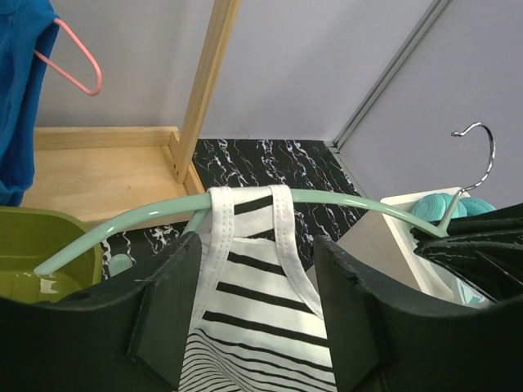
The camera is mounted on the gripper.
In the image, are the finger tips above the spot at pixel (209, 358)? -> yes
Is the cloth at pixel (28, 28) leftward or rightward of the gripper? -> left
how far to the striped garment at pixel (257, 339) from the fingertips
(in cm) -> 8.1
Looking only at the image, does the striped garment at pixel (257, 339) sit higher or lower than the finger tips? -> lower
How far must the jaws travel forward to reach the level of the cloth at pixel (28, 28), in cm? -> 19.9
